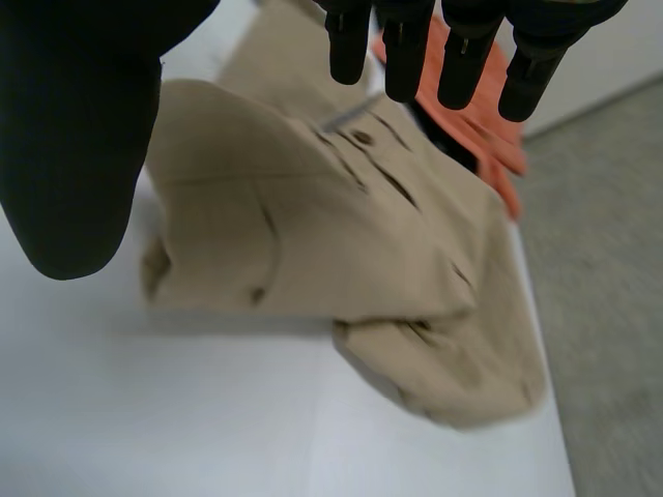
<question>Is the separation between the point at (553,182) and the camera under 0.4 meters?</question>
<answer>no</answer>
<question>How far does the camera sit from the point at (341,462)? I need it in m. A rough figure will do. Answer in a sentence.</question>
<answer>The range from the camera to the point at (341,462) is 0.25 meters.</answer>
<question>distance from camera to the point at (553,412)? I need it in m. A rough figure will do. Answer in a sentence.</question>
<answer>From where the picture was taken, the point at (553,412) is about 0.61 meters away.</answer>
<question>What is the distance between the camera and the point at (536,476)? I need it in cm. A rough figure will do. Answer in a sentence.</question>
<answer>The depth of the point at (536,476) is 47 centimeters.</answer>
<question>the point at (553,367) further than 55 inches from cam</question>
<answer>no</answer>
